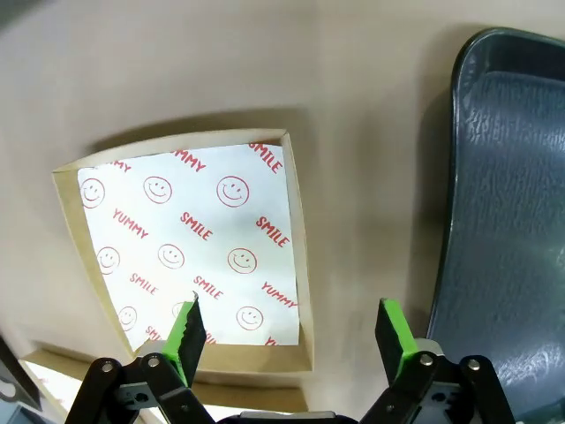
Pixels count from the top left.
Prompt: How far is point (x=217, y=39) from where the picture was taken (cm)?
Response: 13.4cm

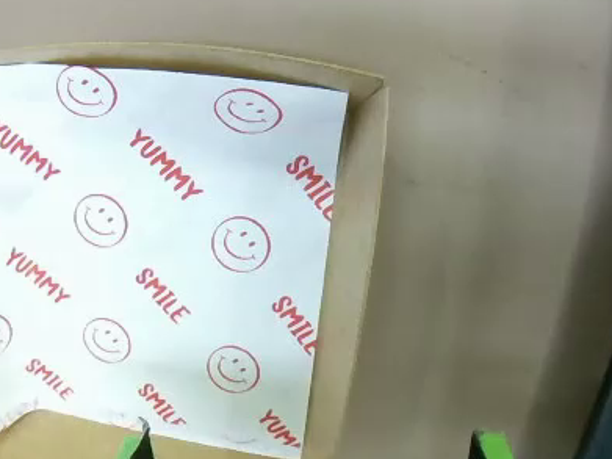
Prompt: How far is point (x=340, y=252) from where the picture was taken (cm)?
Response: 16.3cm

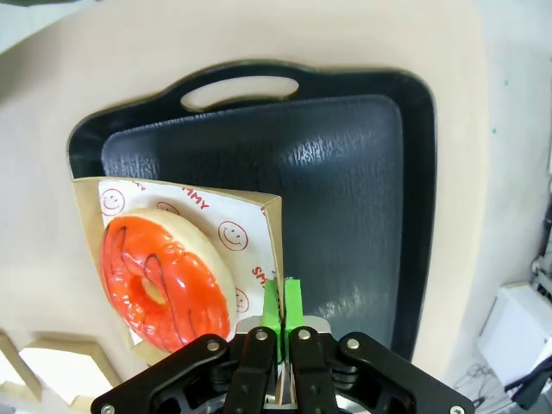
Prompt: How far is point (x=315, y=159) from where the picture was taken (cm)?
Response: 24.1cm

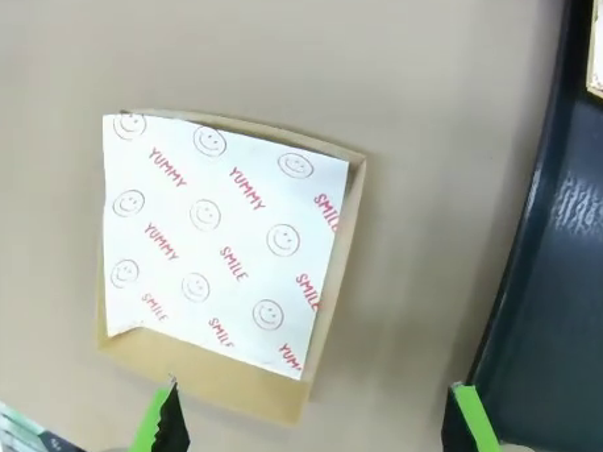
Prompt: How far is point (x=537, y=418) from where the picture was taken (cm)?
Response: 22.2cm

